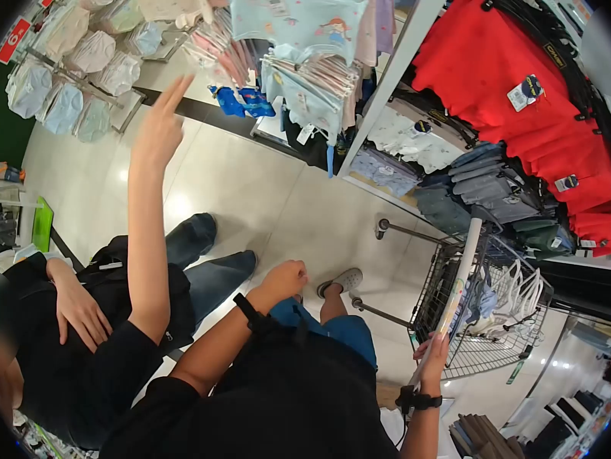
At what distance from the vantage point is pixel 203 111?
1339 millimetres

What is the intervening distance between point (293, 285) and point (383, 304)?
1.001 metres

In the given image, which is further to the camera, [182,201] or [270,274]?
[182,201]

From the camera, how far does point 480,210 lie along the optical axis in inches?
16.63

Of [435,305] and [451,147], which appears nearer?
[451,147]

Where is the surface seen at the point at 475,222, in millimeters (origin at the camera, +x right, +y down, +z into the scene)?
(375, -14, 417)

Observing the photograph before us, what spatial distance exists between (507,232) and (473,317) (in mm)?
491

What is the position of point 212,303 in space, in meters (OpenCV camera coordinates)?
(-0.319, 0.252, 0.731)

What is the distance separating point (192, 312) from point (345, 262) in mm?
923

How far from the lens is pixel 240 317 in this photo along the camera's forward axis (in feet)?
1.263

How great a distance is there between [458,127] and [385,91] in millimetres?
242

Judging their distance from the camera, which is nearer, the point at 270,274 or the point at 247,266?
the point at 270,274

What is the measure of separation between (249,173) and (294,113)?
74.8cm

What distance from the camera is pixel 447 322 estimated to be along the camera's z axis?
41.3cm

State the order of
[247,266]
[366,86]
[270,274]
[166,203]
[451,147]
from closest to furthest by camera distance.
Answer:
1. [270,274]
2. [451,147]
3. [366,86]
4. [247,266]
5. [166,203]

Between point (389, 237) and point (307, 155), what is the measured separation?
0.676 m

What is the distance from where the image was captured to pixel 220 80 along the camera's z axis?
70.5 cm

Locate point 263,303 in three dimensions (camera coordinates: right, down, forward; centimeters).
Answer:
(-7.8, 13.7, 41.3)

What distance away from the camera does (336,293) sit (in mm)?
1211

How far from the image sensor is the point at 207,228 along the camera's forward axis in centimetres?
121.0

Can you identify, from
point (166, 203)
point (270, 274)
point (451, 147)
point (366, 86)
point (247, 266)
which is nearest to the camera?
point (270, 274)

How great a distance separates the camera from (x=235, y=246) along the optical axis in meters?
1.375

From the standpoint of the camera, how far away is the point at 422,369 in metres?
0.395
